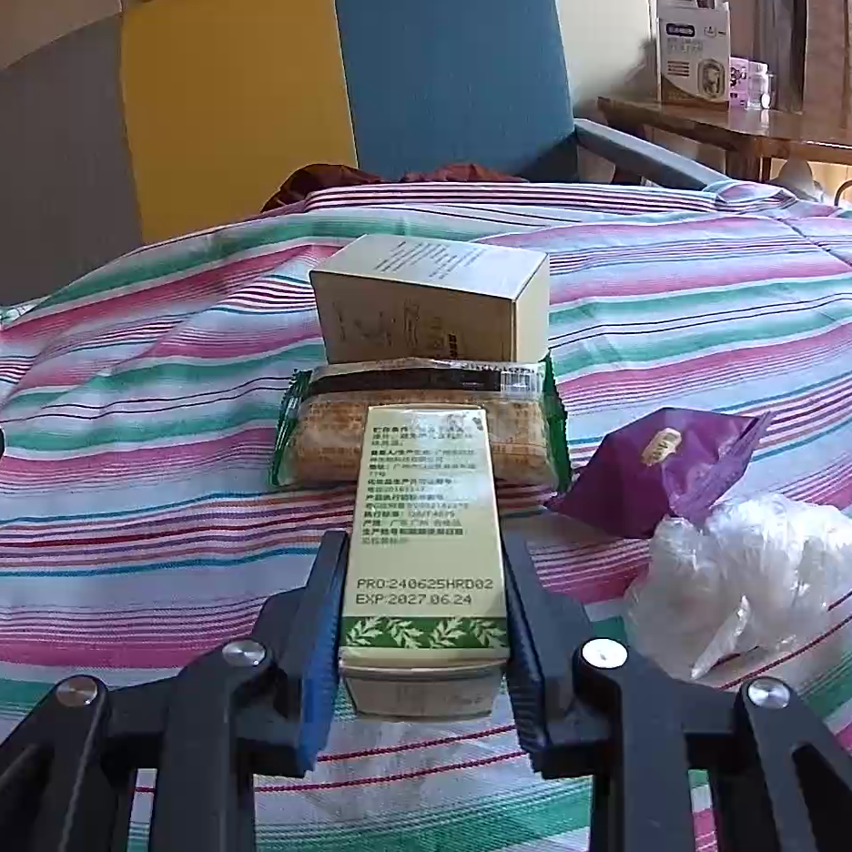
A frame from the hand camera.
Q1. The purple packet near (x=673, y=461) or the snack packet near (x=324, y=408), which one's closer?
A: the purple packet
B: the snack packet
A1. A

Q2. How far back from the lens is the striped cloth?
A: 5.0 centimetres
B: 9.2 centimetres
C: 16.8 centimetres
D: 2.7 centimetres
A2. C

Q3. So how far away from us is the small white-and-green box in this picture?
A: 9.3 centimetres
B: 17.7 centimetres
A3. A

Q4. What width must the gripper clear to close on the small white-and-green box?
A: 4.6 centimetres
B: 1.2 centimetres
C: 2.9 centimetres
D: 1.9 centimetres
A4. C

